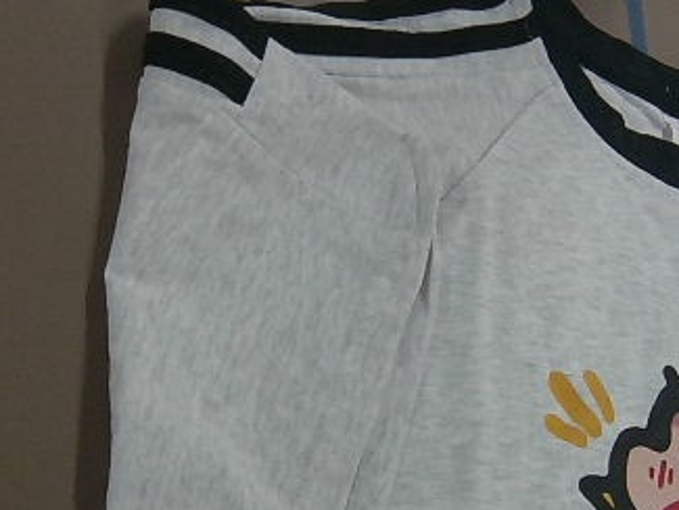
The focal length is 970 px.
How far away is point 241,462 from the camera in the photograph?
316 millimetres

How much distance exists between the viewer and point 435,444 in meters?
0.352

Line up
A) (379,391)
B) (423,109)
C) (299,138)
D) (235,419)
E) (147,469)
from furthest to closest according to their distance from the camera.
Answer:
(423,109)
(299,138)
(379,391)
(235,419)
(147,469)

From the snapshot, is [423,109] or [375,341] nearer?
[375,341]

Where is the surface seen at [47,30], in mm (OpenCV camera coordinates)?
(-100, -77, 347)

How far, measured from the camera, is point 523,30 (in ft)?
1.463

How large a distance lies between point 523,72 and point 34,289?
0.779 feet

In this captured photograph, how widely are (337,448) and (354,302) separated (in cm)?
5.6

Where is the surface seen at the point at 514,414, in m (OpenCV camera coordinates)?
(0.068, 0.062, 0.373)

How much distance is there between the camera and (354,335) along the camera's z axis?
1.159 feet

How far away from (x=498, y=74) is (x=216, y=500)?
229mm

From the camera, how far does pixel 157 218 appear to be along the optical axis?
1.100ft

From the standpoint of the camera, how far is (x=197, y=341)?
32.7cm

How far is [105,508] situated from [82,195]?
0.104 meters

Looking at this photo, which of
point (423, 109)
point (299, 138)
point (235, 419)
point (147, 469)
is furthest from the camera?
point (423, 109)

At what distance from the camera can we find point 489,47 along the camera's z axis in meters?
0.434

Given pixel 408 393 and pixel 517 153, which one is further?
pixel 517 153

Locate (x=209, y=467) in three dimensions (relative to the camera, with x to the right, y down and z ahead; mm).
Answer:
(-42, 68, 311)

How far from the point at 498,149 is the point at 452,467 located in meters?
0.142

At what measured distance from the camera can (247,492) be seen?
313mm

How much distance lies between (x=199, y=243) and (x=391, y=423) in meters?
0.093

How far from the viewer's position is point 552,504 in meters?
0.366
